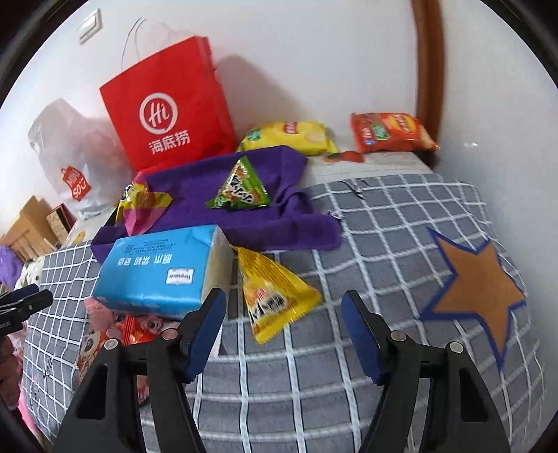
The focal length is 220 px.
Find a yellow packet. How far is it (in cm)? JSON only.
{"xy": [272, 292], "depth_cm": 17.1}
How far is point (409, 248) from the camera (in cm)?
21.7
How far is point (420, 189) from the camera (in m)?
0.284
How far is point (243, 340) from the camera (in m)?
0.178
